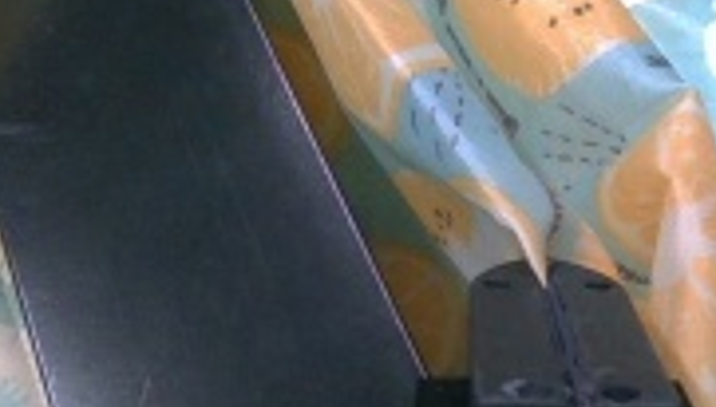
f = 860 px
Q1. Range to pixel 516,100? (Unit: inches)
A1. 5.2

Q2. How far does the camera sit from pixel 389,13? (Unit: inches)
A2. 5.4

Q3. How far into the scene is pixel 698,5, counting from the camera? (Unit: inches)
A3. 7.4

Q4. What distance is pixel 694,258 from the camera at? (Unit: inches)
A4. 3.8

